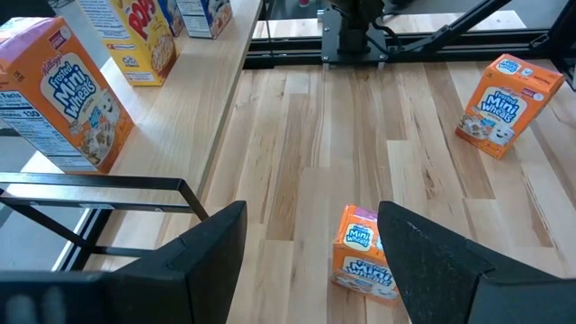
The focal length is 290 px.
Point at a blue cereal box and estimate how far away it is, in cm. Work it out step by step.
Location: (214, 13)
Opposite edges: (183, 19), (229, 19)
Span in the image = 229 - 183 = 46 px
Actual span ~ 6.8 cm
Depth = focal length * actual span / span in the image = 290 * 6.8 / 46 = 42.9 cm
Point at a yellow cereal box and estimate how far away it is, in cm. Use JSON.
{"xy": [129, 21], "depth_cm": 29.8}
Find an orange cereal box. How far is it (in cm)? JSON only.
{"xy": [63, 109], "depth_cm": 23.0}
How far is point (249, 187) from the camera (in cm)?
43.4
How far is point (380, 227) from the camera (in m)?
0.105
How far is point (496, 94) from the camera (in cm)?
37.1
